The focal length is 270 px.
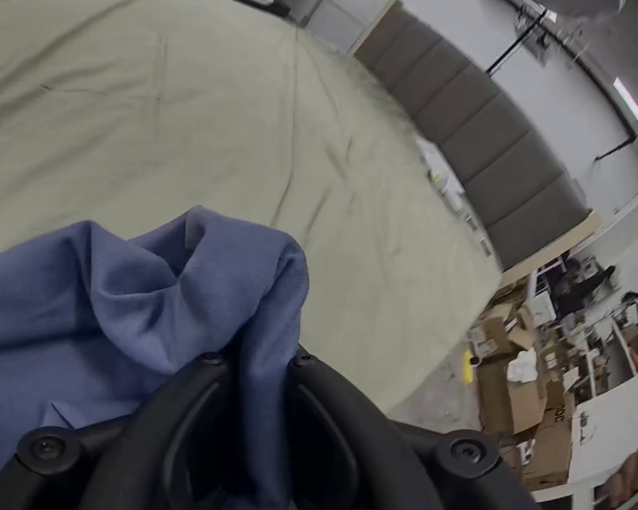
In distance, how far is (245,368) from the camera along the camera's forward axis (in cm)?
8.4

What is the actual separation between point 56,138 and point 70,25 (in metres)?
0.27

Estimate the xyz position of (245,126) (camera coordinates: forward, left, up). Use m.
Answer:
(0.292, 0.083, 0.153)

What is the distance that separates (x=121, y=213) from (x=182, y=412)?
157 mm

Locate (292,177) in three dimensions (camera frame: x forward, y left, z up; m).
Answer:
(0.300, 0.029, 0.087)

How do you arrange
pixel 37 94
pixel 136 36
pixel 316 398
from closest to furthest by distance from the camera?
pixel 316 398
pixel 37 94
pixel 136 36

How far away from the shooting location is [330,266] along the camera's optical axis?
0.27 meters

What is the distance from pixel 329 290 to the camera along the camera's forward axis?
257mm

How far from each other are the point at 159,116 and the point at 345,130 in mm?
346

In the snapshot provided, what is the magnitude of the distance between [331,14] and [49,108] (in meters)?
3.44

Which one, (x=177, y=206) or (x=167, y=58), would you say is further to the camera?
(x=167, y=58)

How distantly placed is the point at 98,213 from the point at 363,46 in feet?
4.34

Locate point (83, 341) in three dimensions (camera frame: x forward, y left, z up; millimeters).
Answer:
(92, 107, -45)

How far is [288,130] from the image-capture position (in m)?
0.35

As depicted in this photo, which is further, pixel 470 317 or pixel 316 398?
pixel 470 317

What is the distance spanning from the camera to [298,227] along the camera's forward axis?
0.27 metres

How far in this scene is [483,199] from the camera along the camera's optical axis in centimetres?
80.1

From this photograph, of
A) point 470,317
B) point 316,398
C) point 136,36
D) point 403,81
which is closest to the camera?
point 316,398

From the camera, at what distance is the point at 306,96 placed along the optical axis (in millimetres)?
452

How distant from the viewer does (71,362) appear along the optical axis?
8.3cm

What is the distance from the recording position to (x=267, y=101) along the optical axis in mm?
353

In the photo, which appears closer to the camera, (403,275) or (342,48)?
(403,275)

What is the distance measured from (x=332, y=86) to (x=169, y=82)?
1.467 feet
